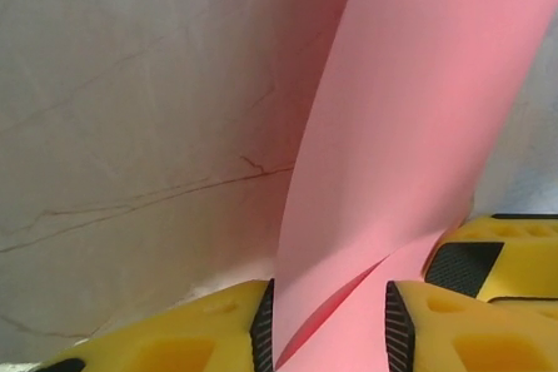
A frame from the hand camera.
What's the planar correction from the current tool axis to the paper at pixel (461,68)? The gripper should go 31 millimetres right and 31 millimetres up.
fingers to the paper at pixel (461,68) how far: 62 millimetres from the fingertips.
